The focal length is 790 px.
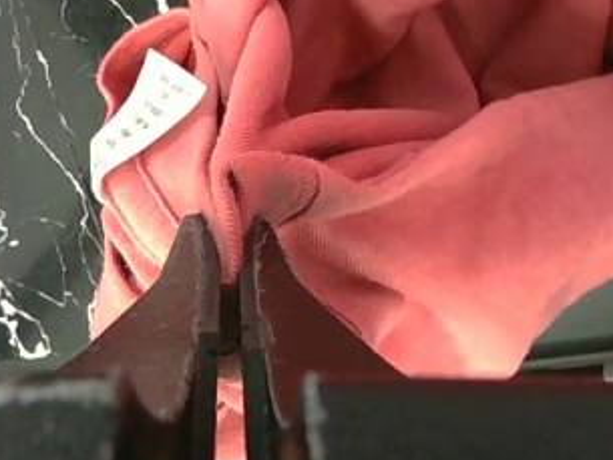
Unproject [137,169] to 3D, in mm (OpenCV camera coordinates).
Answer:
(-35, -13, 161)

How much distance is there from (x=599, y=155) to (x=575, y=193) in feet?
0.046

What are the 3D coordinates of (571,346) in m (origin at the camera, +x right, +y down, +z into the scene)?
(0.101, 0.044, 0.317)

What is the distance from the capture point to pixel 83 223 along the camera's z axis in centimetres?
38.8

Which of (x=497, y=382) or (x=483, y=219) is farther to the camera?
(x=483, y=219)

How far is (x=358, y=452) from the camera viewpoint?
3.4cm

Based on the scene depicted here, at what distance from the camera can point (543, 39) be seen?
9.16 inches

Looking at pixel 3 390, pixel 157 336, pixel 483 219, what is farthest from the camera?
pixel 483 219

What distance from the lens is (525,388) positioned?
0.036 m

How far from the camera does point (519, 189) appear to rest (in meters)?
0.196

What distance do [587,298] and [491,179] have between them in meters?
0.136

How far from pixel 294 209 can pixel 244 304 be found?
0.166 feet

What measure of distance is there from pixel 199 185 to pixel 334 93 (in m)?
0.079

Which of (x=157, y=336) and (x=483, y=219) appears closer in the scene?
(x=157, y=336)

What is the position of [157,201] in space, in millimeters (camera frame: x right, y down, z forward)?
(-30, -6, 156)

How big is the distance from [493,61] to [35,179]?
0.818 ft

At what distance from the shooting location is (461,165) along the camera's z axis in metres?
0.187

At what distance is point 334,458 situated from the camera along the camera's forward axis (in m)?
0.035

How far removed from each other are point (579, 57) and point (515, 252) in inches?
2.86

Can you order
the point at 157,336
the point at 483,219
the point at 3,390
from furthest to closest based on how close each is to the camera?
the point at 483,219 → the point at 157,336 → the point at 3,390

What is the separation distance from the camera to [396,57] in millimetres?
224

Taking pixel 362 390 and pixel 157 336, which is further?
pixel 157 336

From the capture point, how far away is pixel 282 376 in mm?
80
